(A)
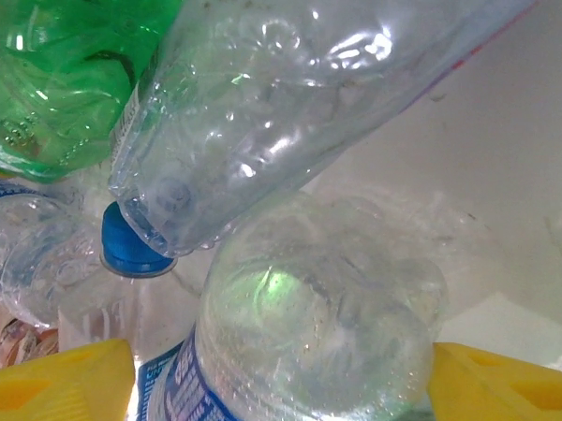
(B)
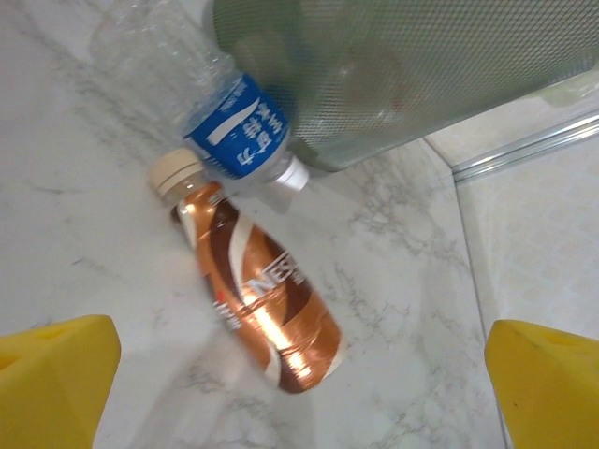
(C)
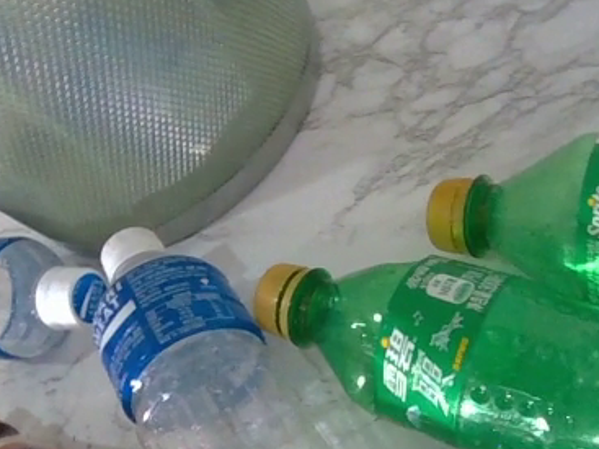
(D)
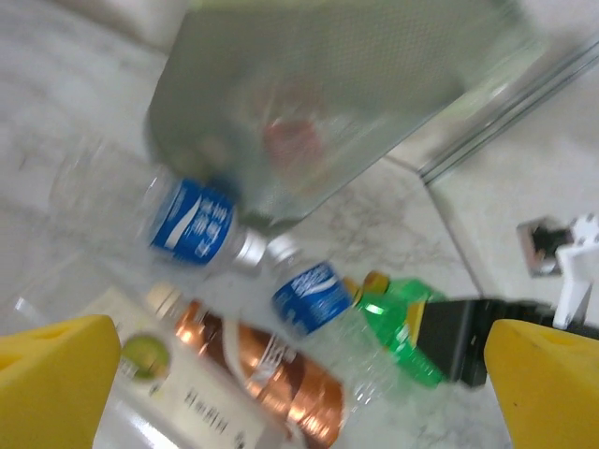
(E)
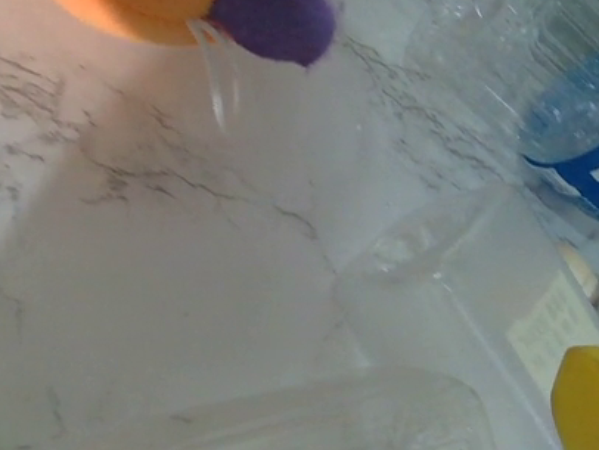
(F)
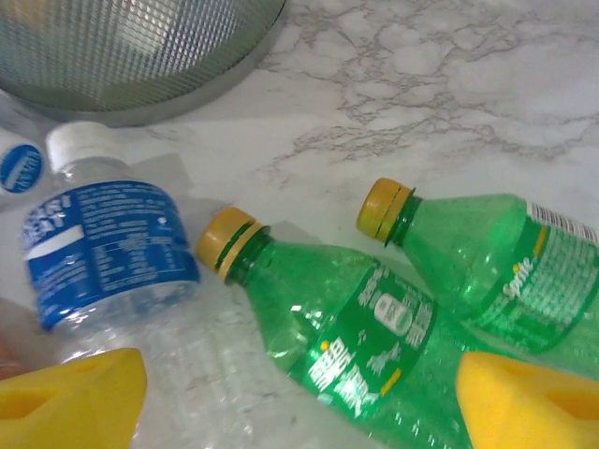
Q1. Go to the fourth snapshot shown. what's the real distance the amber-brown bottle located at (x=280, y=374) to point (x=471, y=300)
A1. 13.7 cm

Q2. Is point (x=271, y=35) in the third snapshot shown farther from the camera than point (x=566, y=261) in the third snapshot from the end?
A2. Yes

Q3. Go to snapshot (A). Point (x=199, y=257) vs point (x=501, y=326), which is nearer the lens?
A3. Point (x=501, y=326)

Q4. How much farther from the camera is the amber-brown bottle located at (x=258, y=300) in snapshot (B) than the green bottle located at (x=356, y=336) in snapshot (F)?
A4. 8.2 cm

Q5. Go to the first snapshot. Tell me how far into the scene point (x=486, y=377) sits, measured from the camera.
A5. 7.0 cm

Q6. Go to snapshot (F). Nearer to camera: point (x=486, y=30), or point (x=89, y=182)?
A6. Point (x=89, y=182)

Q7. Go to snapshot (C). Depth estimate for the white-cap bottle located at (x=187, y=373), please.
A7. 22.7 cm

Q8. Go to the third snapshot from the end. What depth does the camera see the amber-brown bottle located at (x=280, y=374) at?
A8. 24.4 cm

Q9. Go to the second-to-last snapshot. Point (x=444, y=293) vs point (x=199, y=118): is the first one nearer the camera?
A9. Yes

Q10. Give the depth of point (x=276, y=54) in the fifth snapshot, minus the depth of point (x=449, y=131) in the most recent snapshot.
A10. -7.8 cm

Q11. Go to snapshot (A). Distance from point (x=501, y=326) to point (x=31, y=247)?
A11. 19.9 cm

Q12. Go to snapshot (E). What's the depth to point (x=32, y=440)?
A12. 14.9 cm

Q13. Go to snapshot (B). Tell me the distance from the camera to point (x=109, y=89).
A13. 23.1 cm

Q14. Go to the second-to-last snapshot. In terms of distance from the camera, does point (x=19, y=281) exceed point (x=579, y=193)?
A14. No

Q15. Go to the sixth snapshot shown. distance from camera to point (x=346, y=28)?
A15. 23.5 cm

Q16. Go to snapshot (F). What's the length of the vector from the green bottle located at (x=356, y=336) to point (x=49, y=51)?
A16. 17.1 cm

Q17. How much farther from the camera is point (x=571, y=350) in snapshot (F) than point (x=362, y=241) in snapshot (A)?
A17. 2.5 cm

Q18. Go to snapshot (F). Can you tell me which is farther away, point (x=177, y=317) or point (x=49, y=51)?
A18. Point (x=177, y=317)

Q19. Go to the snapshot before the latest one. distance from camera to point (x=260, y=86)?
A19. 20.5 cm

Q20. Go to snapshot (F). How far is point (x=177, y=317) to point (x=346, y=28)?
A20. 20.3 cm

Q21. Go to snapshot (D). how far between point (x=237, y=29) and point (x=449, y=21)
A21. 13.4 cm

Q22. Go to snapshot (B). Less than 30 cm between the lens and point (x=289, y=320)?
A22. Yes

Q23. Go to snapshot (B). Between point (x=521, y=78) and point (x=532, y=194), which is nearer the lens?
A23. Point (x=521, y=78)

